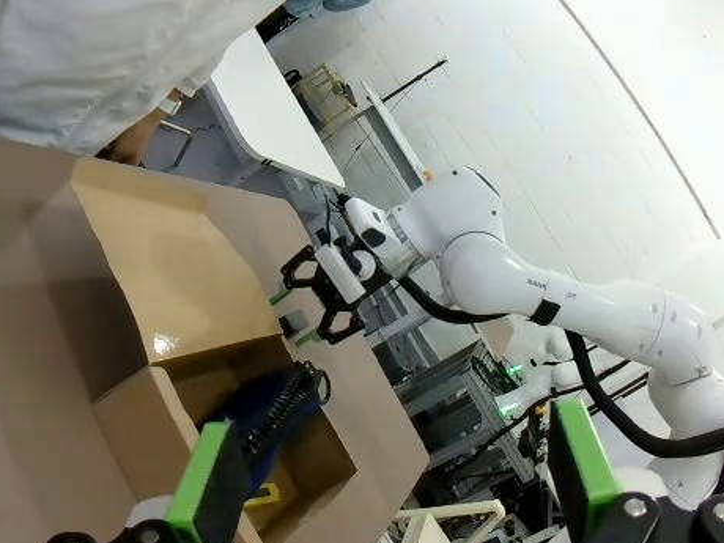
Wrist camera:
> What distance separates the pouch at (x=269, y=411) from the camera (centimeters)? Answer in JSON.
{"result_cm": 52.5}
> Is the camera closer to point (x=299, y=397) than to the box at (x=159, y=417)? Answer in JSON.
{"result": false}
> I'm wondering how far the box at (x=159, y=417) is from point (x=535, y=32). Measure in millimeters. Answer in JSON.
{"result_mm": 4380}
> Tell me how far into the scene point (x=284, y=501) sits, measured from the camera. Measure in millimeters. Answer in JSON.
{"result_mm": 614}
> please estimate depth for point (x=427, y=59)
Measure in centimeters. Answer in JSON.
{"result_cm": 431.5}
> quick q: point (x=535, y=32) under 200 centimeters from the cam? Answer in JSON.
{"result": false}
